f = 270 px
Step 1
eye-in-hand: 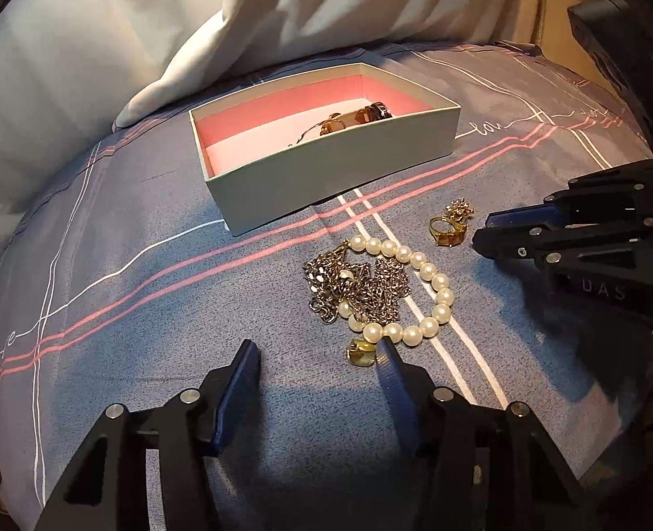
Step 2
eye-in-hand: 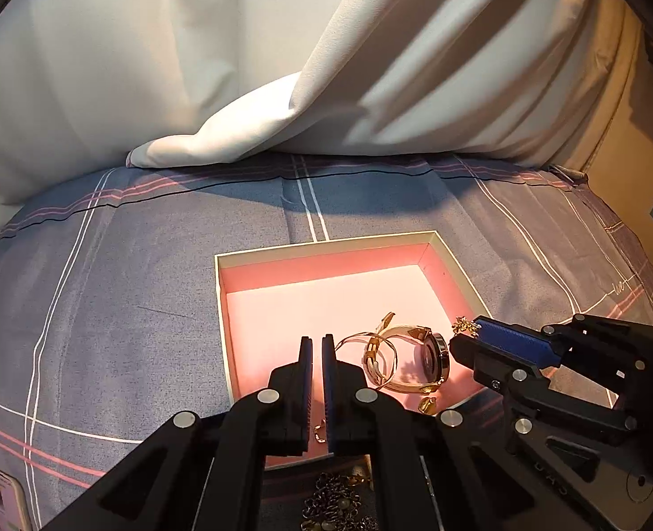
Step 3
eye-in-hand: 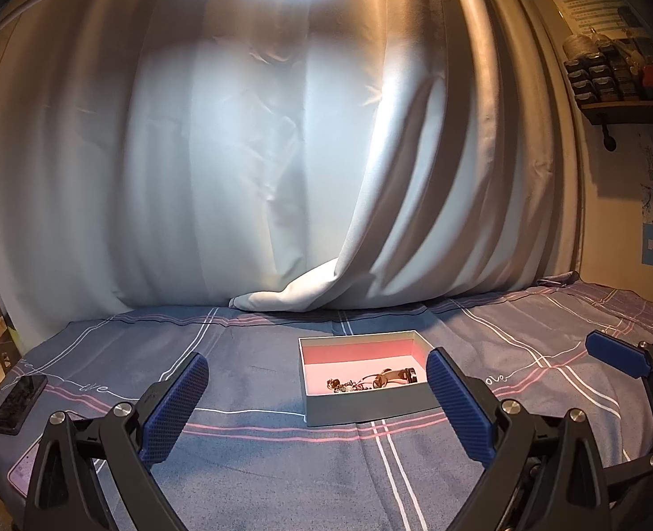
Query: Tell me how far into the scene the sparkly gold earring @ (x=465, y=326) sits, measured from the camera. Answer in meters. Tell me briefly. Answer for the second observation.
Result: Around 0.138 m.
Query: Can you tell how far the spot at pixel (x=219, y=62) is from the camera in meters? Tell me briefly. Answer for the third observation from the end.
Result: Depth: 0.300 m.
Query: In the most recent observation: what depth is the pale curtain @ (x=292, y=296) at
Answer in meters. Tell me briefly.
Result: 0.540 m or so.
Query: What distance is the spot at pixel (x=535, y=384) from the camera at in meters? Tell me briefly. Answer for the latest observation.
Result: I'd say 0.289 m.
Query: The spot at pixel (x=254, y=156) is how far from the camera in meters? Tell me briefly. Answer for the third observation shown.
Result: Roughly 0.517 m from the viewpoint.
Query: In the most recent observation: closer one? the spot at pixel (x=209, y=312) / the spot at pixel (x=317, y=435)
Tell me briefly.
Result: The spot at pixel (x=317, y=435) is the nearer one.
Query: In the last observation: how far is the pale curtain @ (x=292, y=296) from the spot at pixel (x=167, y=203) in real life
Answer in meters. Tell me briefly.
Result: About 0.324 m apart.
